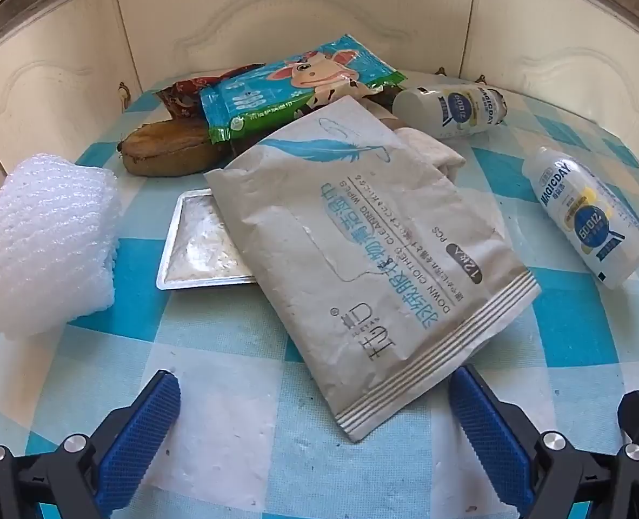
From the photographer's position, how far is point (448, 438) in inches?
3.89

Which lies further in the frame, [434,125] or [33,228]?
[434,125]

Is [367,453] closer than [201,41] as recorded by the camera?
Yes

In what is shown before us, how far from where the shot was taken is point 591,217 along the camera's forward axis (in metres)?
0.133

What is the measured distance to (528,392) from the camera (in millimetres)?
107

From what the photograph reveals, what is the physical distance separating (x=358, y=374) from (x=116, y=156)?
24.3 cm

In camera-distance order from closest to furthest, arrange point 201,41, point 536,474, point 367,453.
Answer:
point 536,474 < point 367,453 < point 201,41

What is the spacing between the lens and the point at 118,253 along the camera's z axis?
0.508 ft

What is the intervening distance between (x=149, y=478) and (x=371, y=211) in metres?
0.133

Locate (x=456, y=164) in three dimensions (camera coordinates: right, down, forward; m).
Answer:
(0.069, -0.049, 0.153)

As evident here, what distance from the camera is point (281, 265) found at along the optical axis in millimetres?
123

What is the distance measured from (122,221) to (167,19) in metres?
0.288

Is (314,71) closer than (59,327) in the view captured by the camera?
No

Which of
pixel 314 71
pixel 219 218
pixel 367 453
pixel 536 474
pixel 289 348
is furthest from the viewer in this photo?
pixel 314 71

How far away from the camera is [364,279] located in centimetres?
11.9

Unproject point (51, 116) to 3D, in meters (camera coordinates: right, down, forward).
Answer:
(-0.426, -0.239, 0.364)

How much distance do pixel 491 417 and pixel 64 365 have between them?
0.170m

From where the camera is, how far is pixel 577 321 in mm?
127

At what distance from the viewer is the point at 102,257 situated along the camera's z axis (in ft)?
0.390

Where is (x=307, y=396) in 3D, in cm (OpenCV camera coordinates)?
(-0.4, 4.8, 11.1)

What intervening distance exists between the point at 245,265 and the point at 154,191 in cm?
9.9

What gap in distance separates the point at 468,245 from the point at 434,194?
2.6 cm

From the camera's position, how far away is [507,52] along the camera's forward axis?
28.9 cm
